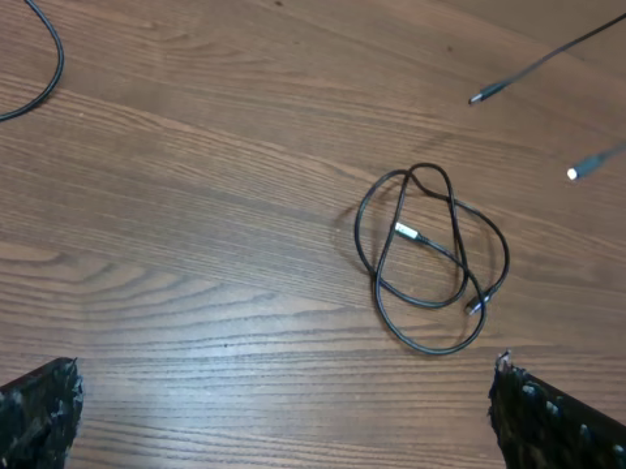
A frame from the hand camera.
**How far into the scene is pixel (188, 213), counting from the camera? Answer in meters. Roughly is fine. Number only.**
0.39

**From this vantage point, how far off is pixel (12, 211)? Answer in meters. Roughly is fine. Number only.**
0.33

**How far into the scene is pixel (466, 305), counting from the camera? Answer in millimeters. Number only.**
463

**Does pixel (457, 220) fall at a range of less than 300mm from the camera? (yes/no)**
no

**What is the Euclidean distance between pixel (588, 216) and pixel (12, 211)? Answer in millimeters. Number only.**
684

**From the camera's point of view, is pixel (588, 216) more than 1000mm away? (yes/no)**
no

